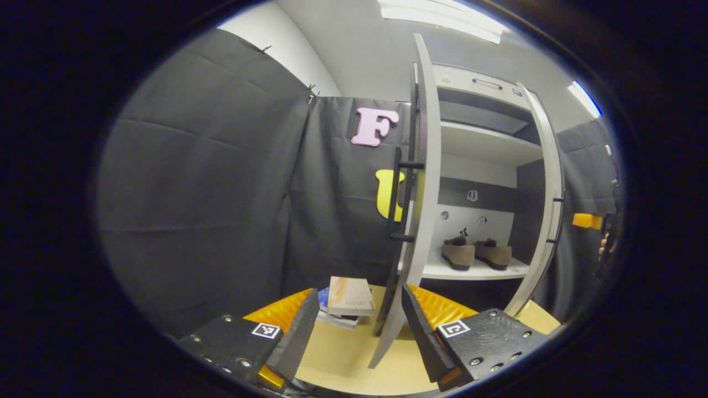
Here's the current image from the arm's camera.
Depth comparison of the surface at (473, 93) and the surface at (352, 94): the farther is the surface at (352, 94).
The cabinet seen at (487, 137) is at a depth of 15.2 inches.
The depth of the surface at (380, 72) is 72.7 inches.
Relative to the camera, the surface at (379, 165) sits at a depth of 39.9 inches.
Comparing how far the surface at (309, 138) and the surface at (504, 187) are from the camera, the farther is the surface at (309, 138).
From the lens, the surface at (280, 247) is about 35.3 inches away.
